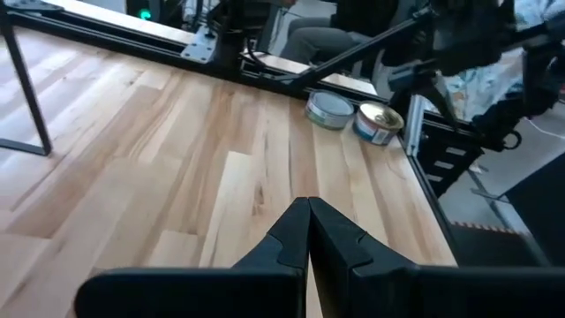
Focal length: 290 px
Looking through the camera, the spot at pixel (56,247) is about 0.25m away.
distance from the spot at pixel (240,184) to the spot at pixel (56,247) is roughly 0.19m
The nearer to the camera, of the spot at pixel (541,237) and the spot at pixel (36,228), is the spot at pixel (36,228).
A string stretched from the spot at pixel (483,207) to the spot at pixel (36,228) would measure 2.31m.
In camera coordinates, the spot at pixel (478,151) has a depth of 0.64m.
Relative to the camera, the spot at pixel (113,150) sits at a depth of 0.35m.
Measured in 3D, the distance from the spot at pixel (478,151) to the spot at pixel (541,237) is 1.62m.
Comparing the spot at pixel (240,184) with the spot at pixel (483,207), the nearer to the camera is the spot at pixel (240,184).
